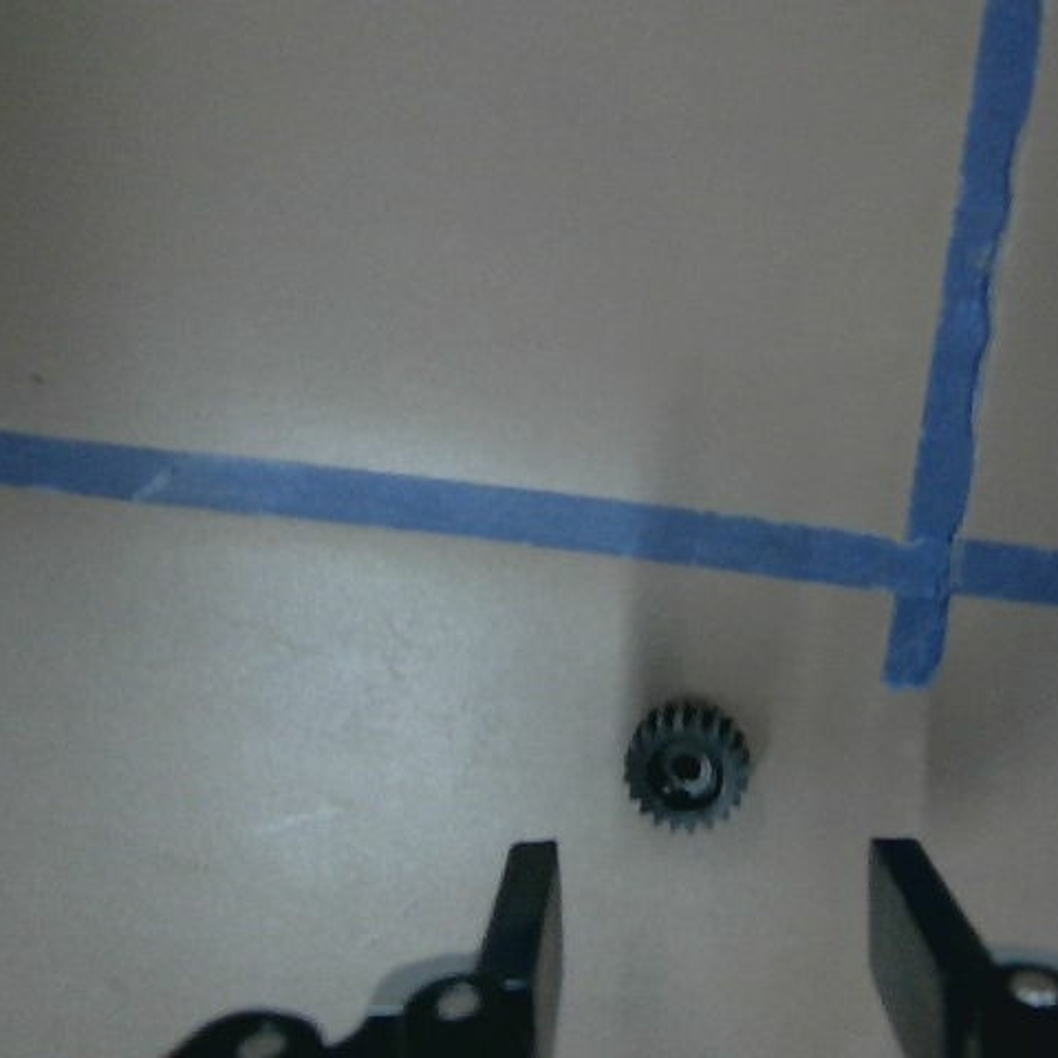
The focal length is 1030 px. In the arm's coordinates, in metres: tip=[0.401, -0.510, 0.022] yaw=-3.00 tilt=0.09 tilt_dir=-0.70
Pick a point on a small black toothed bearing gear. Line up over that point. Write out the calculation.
Small black toothed bearing gear: pixel (686, 768)
Where the gripper would land: (711, 837)
Gap right in the image ≈ -0.004 m
Gap up in the image ≈ 0.014 m
Image right, in the arm's axes = (cos(yaw), sin(yaw)) = (cos(-3.00), sin(-3.00)) = (-0.990, -0.141)
Image up, in the arm's axes = (-sin(yaw), cos(yaw)) = (0.141, -0.990)
Move = gap right × image right + gap up × image up = -0.004 × (-0.990, -0.141) + 0.014 × (0.141, -0.990) = (0.006, -0.013) m
New position = tip + move = (0.401, -0.510) + (0.006, -0.013) = (0.407, -0.523) m
Distance to move = √(0.006² + (-0.013)²) = 0.014 m
Lined up before moving (within 0.02 m)? 0.014 < 0.02, so yes
